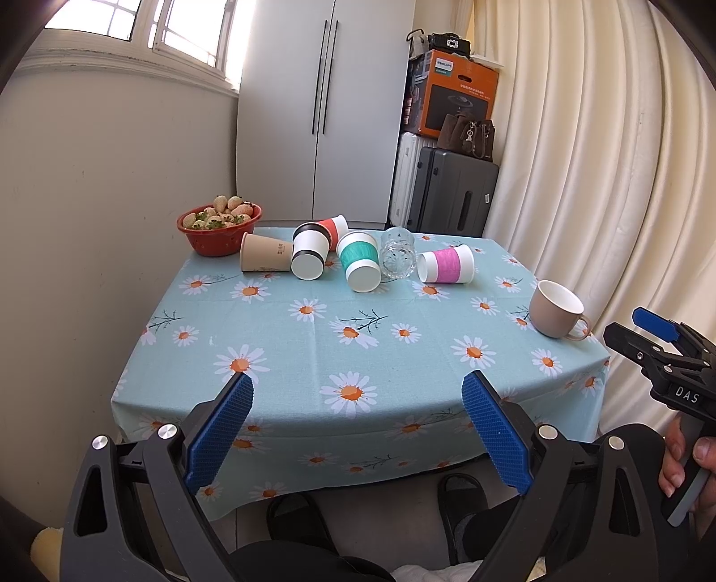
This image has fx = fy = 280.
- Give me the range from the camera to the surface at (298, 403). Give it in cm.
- 27.1 cm
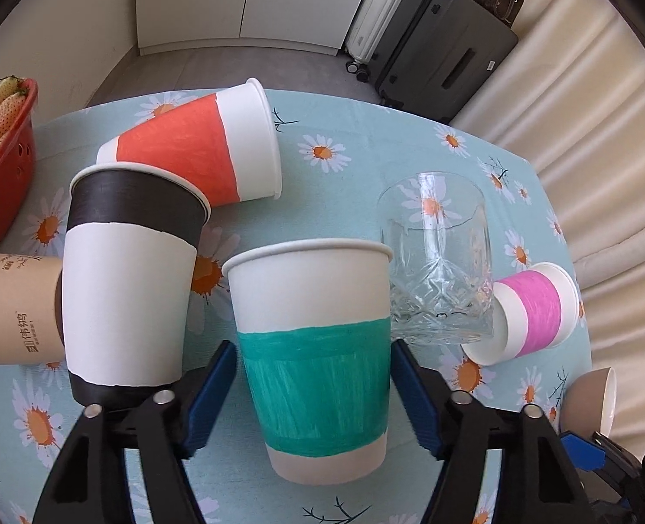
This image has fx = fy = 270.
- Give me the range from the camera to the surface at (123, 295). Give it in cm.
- 7.4 cm
